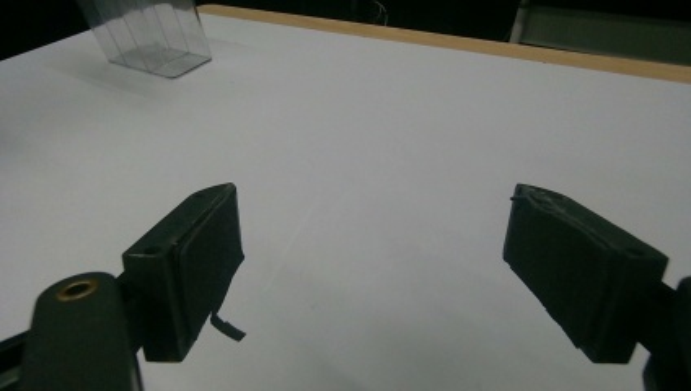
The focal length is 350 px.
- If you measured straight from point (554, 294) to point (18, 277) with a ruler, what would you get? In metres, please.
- 0.257 m.
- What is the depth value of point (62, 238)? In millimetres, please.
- 214 mm.
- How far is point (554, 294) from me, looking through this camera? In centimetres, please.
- 7.7 cm.
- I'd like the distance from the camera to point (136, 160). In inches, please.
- 10.6 in.
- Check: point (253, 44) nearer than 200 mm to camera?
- No.
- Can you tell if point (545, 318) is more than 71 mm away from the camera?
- Yes.
